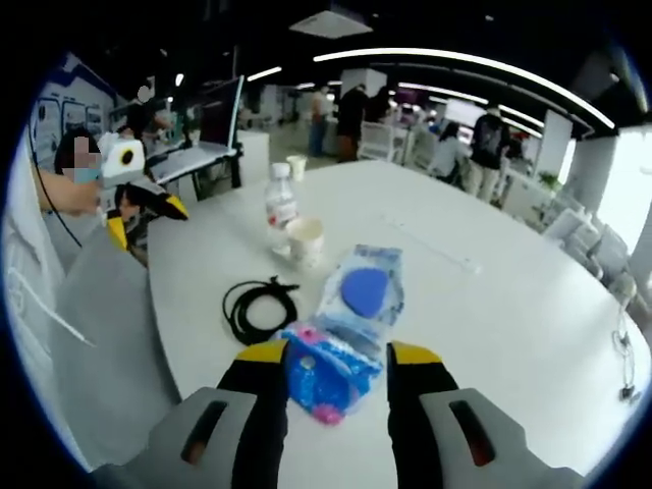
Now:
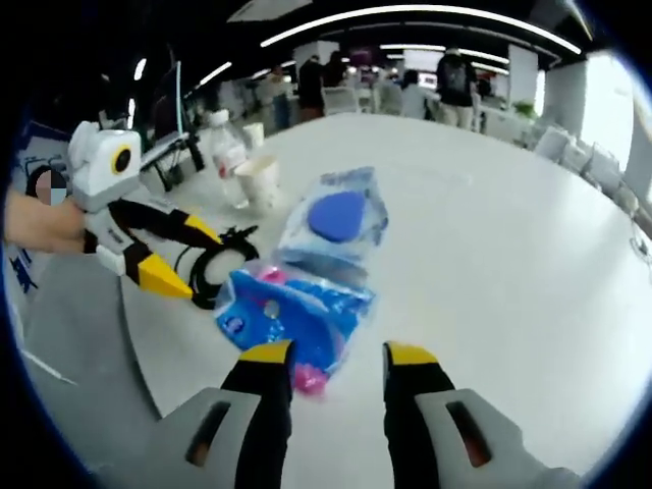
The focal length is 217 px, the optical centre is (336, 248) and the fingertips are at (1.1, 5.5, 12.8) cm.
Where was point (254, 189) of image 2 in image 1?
[301, 252]
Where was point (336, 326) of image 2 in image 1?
[355, 385]
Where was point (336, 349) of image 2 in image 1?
[351, 397]
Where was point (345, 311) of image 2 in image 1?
[361, 373]
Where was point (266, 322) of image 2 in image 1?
[302, 371]
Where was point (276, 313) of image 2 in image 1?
[311, 365]
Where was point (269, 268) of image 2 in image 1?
[306, 327]
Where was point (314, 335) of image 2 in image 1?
[335, 384]
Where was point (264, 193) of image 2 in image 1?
[308, 257]
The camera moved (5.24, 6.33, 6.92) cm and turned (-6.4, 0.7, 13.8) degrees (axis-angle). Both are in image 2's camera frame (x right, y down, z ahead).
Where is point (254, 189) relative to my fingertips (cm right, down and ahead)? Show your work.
In image 1: (301, 252)
Lens distortion: too large to triangulate
Depth ≈ 28.2 cm
Right of the camera ≈ -11.6 cm
Down from the camera ≈ -8.3 cm
Offset = (right, down, depth) - fingertips = (-11.6, -8.3, 28.2) - (1.1, 5.5, 12.8) = (-12.7, -13.8, 15.4) cm
Is that point where the fingertips would close? no
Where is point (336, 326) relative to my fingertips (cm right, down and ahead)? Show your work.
In image 1: (355, 385)
Lens distortion: too large to triangulate
Depth ≈ 15.3 cm
Right of the camera ≈ 0.0 cm
Down from the camera ≈ 5.8 cm
Offset = (right, down, depth) - fingertips = (0.0, 5.8, 15.3) - (1.1, 5.5, 12.8) = (-1.1, 0.3, 2.5) cm
Is that point where the fingertips would close? no
